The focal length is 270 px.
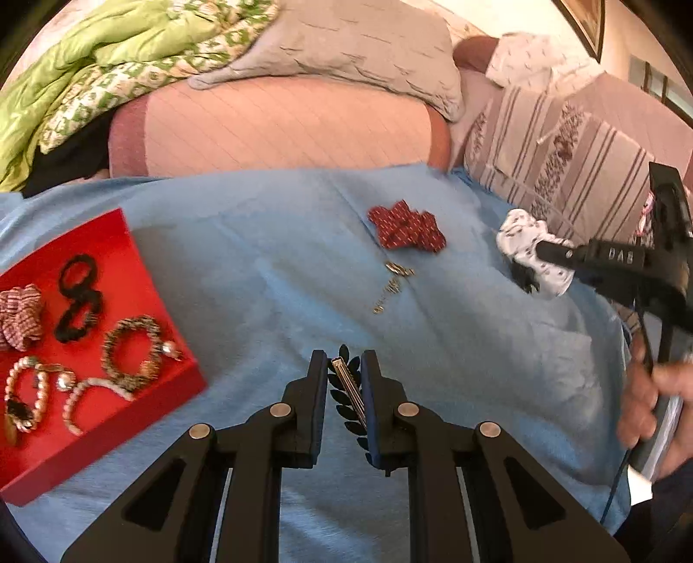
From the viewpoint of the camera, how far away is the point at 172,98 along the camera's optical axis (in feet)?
1.01

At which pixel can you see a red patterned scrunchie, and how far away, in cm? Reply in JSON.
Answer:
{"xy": [407, 228], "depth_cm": 29.5}

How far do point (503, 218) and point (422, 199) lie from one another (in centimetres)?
20.0

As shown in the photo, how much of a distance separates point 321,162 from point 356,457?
1.660 feet

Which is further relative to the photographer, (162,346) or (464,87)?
(464,87)

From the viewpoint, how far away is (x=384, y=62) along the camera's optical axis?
418 millimetres

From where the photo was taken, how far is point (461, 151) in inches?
24.12

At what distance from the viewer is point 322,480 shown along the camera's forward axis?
0.13 m

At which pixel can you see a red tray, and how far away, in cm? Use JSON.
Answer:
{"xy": [130, 269], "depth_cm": 19.9}

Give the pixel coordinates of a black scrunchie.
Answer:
(78, 303)

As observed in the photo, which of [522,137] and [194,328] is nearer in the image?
[194,328]

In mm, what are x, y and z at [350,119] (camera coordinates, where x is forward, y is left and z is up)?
(468, -11, 349)

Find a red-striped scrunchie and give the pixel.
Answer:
[20,316]

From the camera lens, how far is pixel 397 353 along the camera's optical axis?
0.21 meters

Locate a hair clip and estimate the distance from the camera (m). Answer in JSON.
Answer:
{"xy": [348, 394], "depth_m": 0.113}

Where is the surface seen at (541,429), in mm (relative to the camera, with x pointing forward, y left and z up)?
(160, -171, -122)

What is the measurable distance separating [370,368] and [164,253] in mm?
244

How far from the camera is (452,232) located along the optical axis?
1.218 feet

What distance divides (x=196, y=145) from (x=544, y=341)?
0.60 m

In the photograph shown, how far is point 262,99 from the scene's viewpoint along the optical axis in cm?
38.2

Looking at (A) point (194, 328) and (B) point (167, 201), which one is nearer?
(A) point (194, 328)

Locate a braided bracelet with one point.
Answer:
(130,351)

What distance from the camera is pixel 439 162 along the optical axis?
1.990 ft
